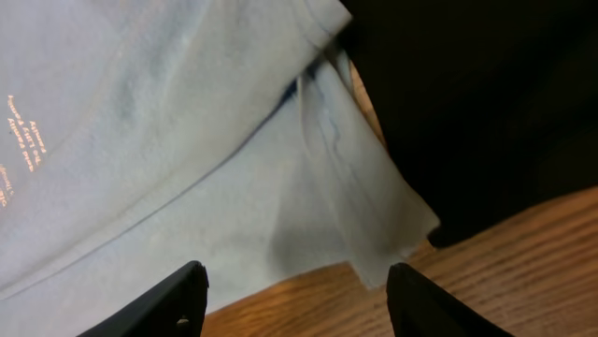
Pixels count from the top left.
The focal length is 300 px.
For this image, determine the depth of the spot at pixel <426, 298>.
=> 7 cm
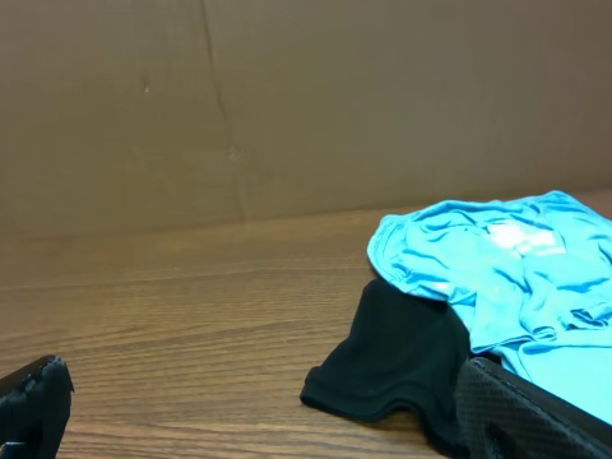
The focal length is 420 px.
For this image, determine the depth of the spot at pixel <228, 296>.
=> 46 cm
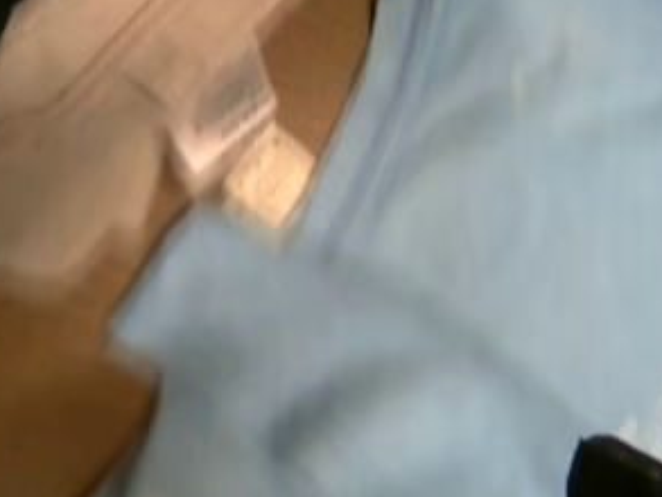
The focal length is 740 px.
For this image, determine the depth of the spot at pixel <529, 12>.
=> 26 cm
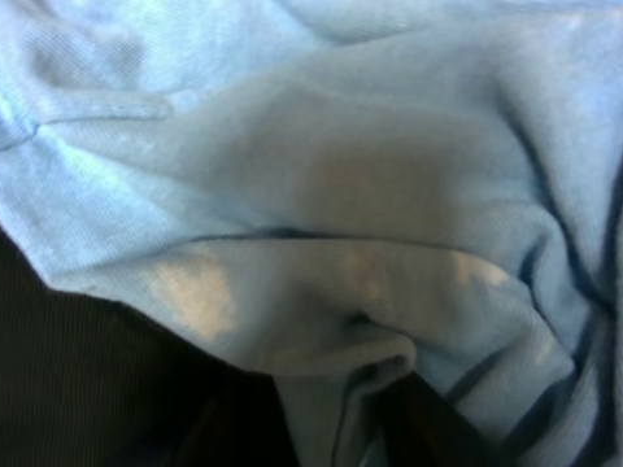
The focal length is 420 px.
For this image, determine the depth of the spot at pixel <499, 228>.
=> 8 cm
